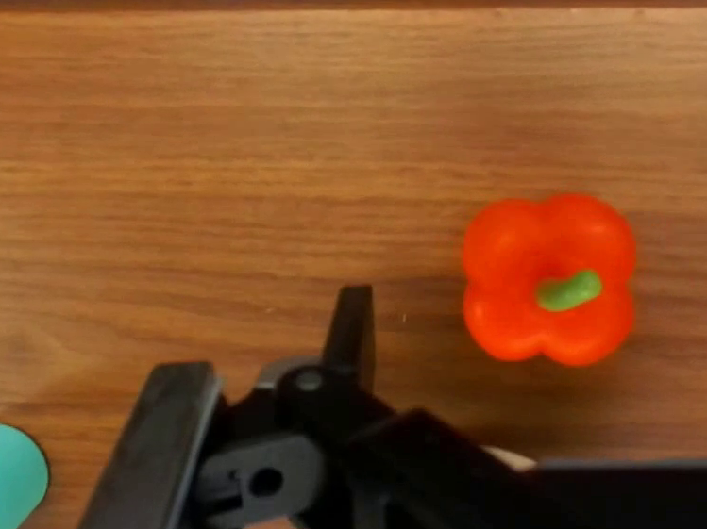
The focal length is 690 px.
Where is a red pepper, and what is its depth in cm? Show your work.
Location: (550, 249)
Edge pixels: (467, 280), (629, 280)
Span in the image = 629 - 467 = 162 px
Actual span ≈ 4.2 cm
Depth = focal length * actual span / span in the image = 690 * 4.2 / 162 = 17.9 cm
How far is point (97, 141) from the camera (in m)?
0.238
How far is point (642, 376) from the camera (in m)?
0.240
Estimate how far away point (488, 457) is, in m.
0.089
